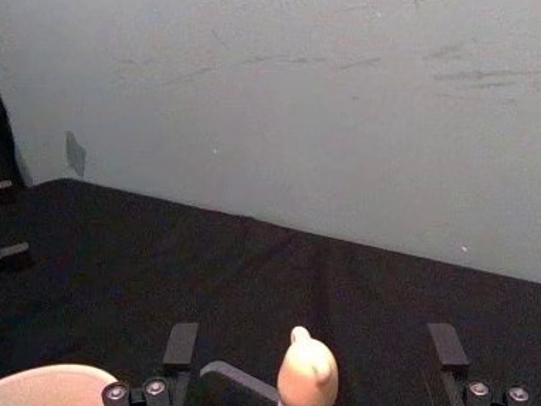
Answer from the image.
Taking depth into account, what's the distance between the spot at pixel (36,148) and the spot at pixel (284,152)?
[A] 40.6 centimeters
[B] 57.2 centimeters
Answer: [B] 57.2 centimeters
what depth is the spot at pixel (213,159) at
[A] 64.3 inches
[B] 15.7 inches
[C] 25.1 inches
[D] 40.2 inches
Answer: [C] 25.1 inches
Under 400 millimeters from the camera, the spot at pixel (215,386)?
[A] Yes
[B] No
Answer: [A] Yes
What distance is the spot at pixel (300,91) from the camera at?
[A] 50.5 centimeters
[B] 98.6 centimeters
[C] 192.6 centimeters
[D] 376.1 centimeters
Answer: [A] 50.5 centimeters
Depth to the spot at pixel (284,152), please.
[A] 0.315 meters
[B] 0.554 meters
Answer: [B] 0.554 meters
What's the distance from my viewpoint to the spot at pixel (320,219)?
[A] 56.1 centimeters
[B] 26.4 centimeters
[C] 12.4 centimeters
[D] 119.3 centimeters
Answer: [A] 56.1 centimeters
